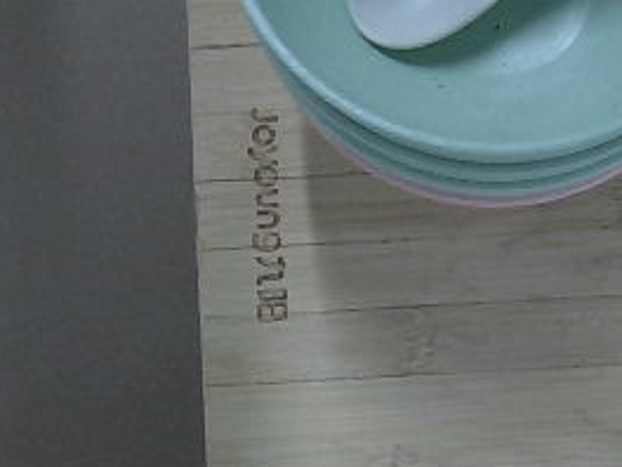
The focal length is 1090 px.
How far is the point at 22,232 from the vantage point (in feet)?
1.28

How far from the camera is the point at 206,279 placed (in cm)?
36.5

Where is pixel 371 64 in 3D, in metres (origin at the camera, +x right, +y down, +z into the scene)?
(0.016, -0.046, 0.298)

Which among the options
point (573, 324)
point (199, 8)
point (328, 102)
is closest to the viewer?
point (328, 102)

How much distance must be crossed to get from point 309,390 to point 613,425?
0.10 meters

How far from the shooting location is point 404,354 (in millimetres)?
354

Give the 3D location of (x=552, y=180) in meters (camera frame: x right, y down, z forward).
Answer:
(0.061, -0.014, 0.271)

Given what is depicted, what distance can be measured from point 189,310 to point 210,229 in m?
0.03

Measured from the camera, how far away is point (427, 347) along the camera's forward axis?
1.159ft

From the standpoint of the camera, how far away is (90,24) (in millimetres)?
395

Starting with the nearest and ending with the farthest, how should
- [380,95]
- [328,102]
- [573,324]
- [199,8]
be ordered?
[328,102], [380,95], [573,324], [199,8]

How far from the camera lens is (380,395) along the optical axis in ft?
1.16

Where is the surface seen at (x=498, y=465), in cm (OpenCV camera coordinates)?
(6.0, 7.5, 34.7)

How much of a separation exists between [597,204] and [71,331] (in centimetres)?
18.3

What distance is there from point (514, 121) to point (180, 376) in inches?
6.16

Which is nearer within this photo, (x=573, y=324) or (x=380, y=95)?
(x=380, y=95)

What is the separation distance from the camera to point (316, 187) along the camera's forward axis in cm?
36.3

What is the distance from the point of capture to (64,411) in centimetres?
38.3

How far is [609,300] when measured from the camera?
0.35m

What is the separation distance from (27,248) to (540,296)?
0.579ft

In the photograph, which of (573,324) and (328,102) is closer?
(328,102)

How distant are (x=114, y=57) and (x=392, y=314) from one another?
13.3 cm

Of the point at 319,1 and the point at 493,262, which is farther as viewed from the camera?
the point at 493,262
